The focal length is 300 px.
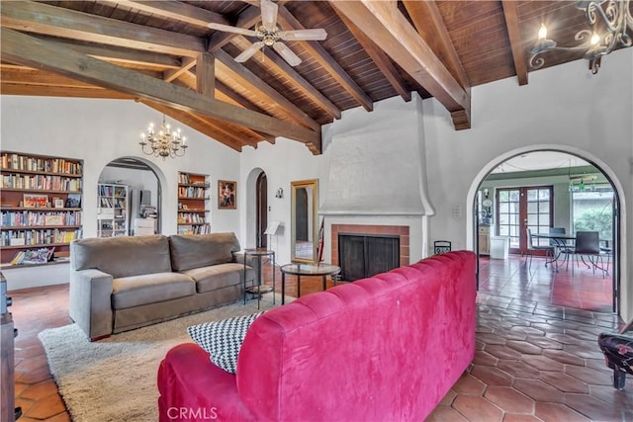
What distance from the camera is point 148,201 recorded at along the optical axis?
9320mm

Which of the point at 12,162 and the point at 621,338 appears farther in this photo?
the point at 12,162

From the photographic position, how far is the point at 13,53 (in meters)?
2.59

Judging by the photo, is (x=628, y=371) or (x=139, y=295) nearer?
(x=628, y=371)

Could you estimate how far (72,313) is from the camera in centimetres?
331

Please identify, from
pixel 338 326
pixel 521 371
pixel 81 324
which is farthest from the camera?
pixel 81 324

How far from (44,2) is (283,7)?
2.40 meters

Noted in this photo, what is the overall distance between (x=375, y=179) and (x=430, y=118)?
1275mm

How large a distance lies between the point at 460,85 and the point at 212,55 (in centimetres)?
344

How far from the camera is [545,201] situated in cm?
852

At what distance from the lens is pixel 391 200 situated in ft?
16.0

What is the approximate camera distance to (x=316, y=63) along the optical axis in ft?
14.4

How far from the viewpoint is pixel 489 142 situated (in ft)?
14.0

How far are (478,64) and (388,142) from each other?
1.58 meters

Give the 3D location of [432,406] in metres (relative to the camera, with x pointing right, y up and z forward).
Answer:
(0.68, -1.15, 1.78)

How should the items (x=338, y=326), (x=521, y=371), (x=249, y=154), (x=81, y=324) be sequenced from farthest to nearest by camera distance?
(x=249, y=154), (x=81, y=324), (x=521, y=371), (x=338, y=326)

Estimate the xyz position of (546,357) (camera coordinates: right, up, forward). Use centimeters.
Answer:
(201, -128, 265)

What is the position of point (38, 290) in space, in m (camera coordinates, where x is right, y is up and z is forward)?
(-4.38, -1.24, 4.76)

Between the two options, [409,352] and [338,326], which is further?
[409,352]

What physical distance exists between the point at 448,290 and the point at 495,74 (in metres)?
3.59

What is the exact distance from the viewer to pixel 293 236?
6.98m

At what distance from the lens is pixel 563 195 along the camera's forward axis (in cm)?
817

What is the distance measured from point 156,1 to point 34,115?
338 centimetres
